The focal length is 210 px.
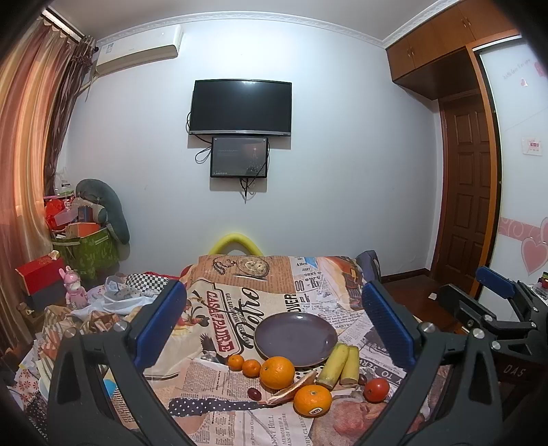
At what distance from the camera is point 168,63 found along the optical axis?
1.201 meters

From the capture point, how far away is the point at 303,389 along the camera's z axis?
0.860 feet

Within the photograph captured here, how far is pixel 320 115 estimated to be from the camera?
58.51 inches

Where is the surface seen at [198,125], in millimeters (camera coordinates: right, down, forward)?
(-531, -673, 1297)

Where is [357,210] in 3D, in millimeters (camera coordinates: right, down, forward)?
(702, -94, 1680)

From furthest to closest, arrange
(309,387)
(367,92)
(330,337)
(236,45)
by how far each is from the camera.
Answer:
(367,92) → (236,45) → (330,337) → (309,387)

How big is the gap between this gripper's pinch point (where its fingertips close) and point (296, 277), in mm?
672

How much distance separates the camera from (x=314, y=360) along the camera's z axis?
0.364 meters

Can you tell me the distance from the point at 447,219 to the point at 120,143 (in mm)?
3140

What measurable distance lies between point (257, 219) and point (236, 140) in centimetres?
59.4

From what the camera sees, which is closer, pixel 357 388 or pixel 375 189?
pixel 357 388

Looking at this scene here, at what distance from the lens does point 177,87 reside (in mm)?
1268

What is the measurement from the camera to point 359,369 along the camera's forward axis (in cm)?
33.8

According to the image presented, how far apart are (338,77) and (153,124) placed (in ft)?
5.131

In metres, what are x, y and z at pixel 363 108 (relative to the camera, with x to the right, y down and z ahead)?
(0.777, -0.980, 1.524)

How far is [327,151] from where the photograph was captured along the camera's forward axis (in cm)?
154.8

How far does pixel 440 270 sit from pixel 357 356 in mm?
2157

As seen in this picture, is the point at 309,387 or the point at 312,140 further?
the point at 312,140

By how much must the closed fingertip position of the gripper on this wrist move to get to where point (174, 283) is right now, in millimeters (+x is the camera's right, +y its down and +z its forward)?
(-54, -1, -28)

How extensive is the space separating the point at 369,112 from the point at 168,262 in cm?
211.0

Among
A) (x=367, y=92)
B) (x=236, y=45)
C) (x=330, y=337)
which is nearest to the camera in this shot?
(x=330, y=337)

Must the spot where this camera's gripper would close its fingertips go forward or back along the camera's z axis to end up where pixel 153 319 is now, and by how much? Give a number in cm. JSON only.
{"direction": "back", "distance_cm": 5.6}

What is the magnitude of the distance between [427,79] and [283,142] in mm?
1558

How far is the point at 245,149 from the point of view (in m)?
1.375

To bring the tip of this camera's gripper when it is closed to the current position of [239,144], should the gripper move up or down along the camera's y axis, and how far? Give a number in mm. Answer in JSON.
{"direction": "up", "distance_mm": 560}

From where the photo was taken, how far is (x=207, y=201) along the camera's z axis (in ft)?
4.840

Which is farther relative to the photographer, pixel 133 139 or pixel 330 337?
pixel 133 139
